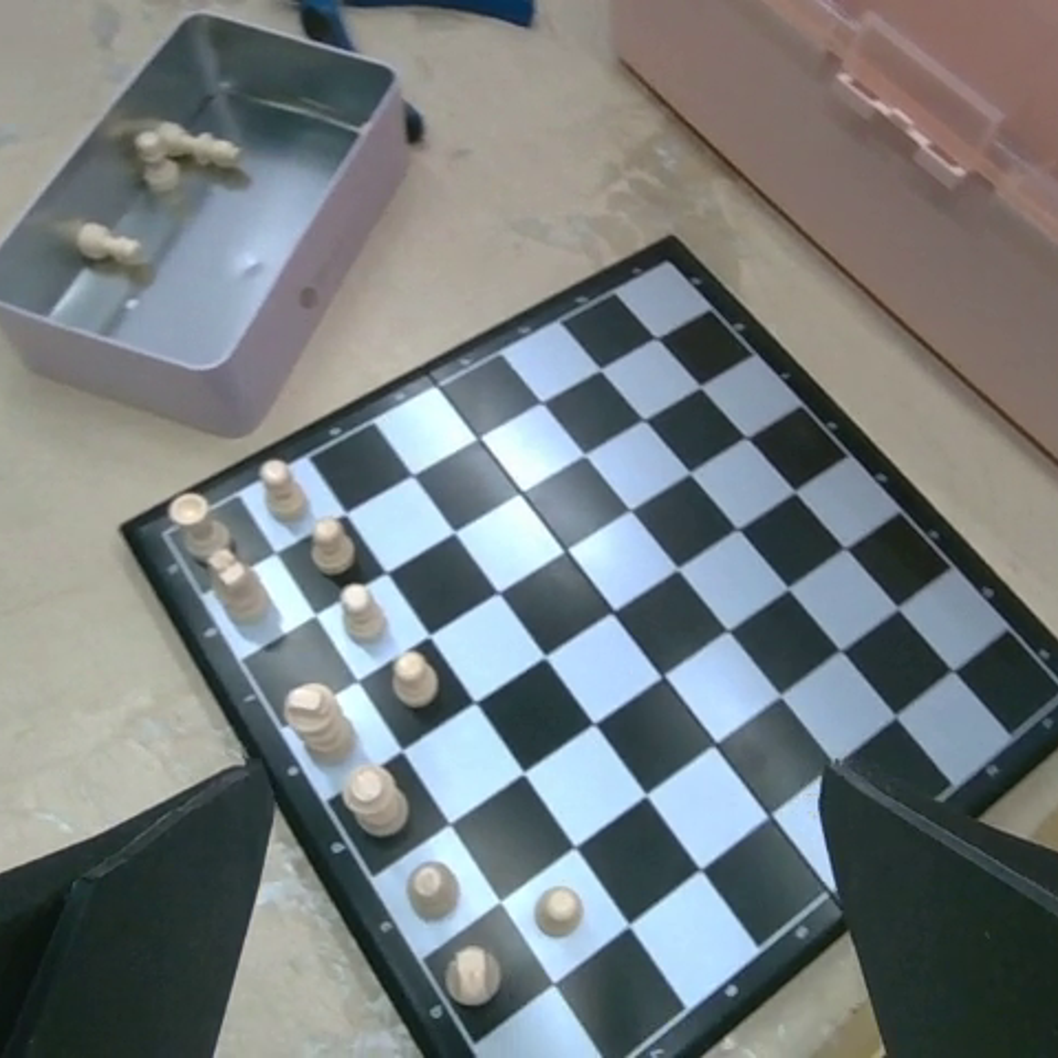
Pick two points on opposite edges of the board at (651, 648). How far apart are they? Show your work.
Real size ~ 28.1 cm
Edges: (306, 850), (915, 494)
Size in the image = sqrt((915 - 306)**2 + (850 - 494)**2) = 705 px
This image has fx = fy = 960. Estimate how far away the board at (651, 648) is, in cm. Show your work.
Depth = focal length * real size / size in the image = 960 * 28.1 / 705 = 38.3 cm
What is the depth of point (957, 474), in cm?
43.2
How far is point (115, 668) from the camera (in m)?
0.37
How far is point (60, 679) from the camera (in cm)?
36.8
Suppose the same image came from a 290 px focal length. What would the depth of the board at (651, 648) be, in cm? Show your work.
Depth = focal length * real size / size in the image = 290 * 28.1 / 705 = 11.6 cm
